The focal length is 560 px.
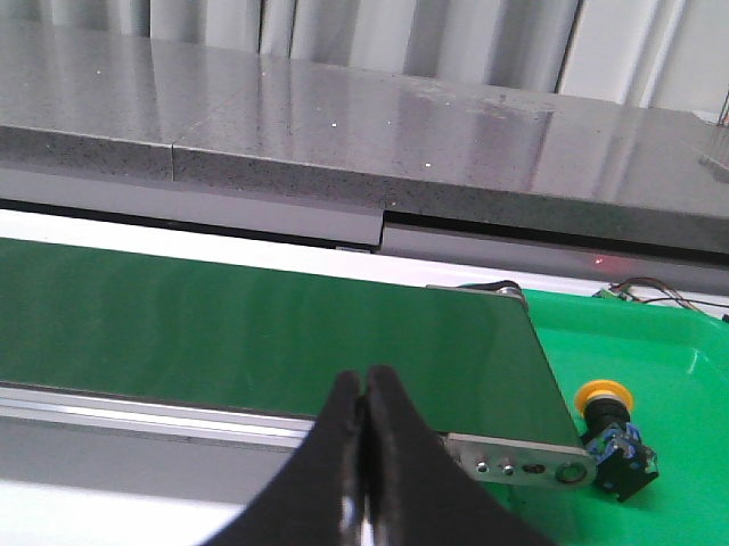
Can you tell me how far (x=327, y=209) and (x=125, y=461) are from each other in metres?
0.33

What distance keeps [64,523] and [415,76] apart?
0.98 meters

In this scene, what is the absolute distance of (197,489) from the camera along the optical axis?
32.9 cm

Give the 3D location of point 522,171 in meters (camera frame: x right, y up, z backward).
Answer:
(0.183, 0.100, -0.637)

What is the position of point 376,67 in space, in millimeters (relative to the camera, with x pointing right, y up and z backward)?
(31, 382, -1116)

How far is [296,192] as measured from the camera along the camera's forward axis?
1.889ft

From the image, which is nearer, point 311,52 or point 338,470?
point 338,470

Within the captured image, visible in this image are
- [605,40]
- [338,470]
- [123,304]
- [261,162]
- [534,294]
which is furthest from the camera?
[605,40]

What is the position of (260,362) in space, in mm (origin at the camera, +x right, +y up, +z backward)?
(-59, -60, -328)

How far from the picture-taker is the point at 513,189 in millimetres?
576

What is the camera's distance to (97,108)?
0.63 m

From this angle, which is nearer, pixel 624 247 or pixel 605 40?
pixel 624 247

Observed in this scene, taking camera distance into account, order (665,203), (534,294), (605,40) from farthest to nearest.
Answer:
(605,40), (665,203), (534,294)

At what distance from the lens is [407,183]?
56.8cm

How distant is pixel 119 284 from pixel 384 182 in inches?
11.08

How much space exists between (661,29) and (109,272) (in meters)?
1.09

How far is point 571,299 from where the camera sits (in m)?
0.52

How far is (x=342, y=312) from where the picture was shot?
384mm

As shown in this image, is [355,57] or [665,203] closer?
[665,203]

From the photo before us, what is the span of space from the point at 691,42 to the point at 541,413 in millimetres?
1059

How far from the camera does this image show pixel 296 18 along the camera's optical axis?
3.513 feet

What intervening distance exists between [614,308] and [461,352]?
22.4 centimetres

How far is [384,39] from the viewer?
3.579 feet
